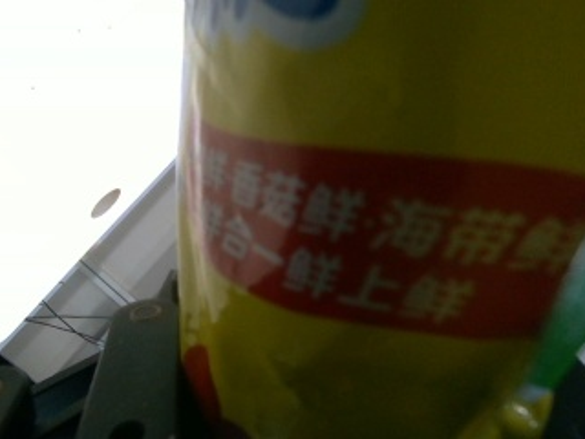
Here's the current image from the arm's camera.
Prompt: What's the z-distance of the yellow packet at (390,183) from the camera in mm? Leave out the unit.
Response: 50

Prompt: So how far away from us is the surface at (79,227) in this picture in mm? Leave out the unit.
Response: 496

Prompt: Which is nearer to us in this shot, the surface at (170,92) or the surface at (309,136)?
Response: surface at (309,136)

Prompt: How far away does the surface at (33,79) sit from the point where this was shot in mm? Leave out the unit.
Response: 244

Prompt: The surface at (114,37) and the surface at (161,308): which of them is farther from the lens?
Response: surface at (114,37)

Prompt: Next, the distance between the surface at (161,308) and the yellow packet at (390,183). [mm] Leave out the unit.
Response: 53

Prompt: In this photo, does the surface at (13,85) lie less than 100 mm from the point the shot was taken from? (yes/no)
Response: No

